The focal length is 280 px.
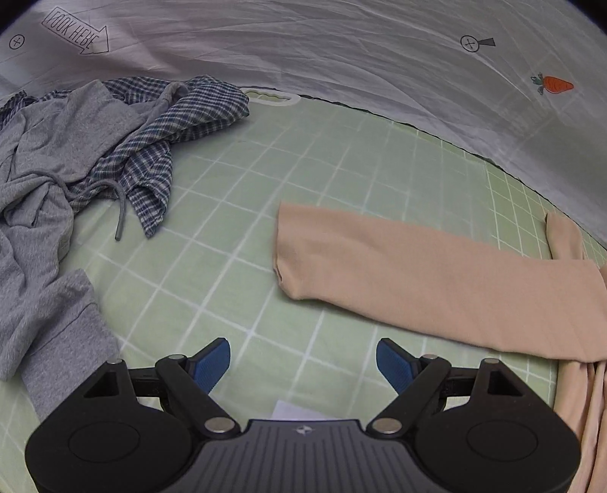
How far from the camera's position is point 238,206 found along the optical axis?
0.232 m

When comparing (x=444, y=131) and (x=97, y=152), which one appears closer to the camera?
(x=97, y=152)

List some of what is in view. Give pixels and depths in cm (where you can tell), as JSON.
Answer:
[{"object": "checked shirt", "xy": [163, 140], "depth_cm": 24.4}, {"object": "grey drawstring garment", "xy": [46, 182]}, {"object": "mat", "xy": [235, 228], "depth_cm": 22.0}]

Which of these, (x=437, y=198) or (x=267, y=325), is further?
(x=437, y=198)

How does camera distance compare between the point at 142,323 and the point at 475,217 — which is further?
the point at 475,217

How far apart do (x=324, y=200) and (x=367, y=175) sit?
0.211ft

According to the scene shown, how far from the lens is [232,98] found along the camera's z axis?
27.5cm

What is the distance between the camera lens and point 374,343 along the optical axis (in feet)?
0.604

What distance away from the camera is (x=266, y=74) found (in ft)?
1.145

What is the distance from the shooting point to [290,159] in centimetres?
27.2

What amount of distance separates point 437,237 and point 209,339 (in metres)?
0.211

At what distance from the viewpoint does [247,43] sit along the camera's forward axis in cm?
31.1

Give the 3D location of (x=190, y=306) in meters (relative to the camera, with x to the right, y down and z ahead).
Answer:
(-0.077, 0.020, 0.183)

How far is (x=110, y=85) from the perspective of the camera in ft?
0.947

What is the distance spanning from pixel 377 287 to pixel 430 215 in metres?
0.107

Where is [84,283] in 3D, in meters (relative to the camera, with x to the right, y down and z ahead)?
(-0.156, 0.005, 0.159)

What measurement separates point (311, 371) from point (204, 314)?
80 millimetres

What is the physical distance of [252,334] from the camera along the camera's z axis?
0.179 meters
